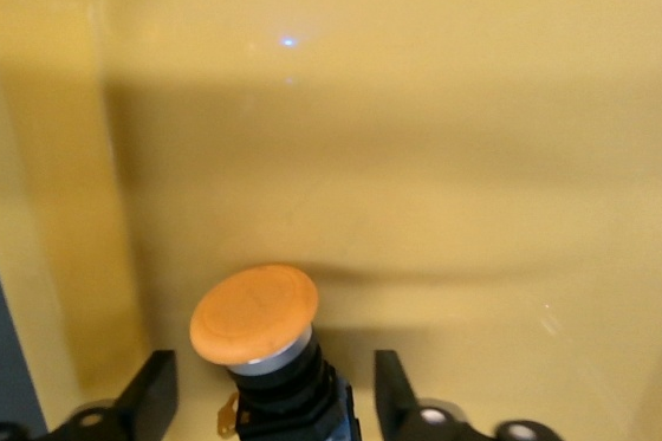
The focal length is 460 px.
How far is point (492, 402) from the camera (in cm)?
17.6
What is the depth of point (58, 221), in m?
0.120
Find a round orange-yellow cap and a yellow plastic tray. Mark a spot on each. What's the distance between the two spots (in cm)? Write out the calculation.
Round orange-yellow cap: pixel (261, 307), depth ≈ 13.0 cm
Yellow plastic tray: pixel (416, 117), depth ≈ 13.2 cm
Offset in the image plane ≈ 7.0 cm
Depth offset = 13.2 - 13.0 = 0.2 cm
Total distance = sqrt(offset in the image plane^2 + depth offset^2) = sqrt(7.0^2 + 0.2^2) = 7.0 cm
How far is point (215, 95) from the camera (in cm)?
12.9
